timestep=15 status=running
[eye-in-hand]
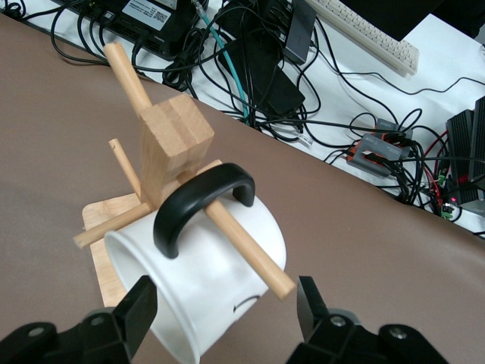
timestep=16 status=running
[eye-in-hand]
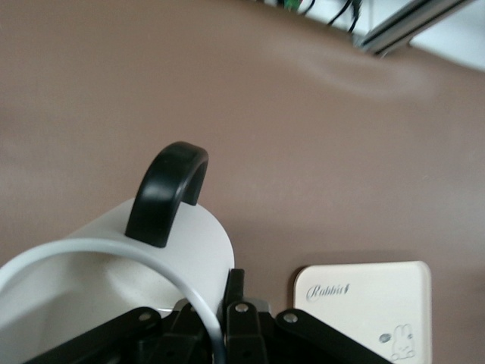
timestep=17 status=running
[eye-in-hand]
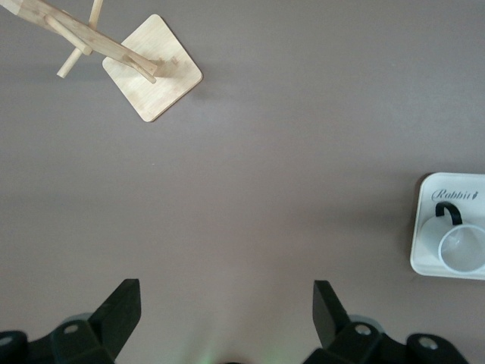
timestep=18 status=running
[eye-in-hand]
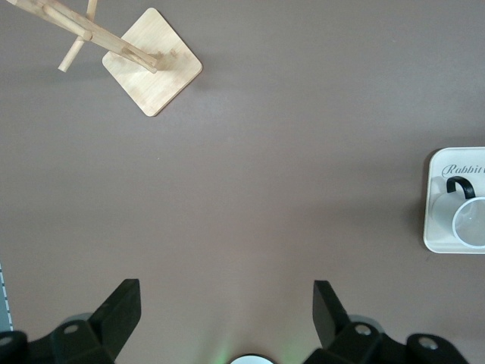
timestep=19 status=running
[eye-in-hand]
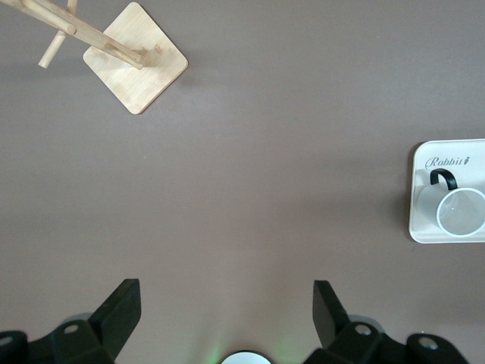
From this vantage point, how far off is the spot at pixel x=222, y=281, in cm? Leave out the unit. 68.6
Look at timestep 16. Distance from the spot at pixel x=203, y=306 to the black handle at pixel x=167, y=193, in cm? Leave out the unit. 4.2
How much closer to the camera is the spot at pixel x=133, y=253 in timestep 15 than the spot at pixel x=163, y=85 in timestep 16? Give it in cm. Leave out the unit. 28.1
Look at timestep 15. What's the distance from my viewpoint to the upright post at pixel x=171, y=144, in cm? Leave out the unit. 12.6
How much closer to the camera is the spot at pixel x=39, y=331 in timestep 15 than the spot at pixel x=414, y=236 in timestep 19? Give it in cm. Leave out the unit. 52.8
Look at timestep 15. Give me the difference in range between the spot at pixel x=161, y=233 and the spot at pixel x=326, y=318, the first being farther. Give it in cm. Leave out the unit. 2.7
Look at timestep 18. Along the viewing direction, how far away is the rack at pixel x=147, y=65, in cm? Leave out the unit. 52.3
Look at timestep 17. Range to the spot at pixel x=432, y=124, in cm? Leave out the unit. 58.2
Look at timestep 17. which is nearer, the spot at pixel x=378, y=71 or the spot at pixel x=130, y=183 spot at pixel x=378, y=71
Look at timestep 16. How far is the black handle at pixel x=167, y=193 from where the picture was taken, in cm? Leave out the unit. 10.1
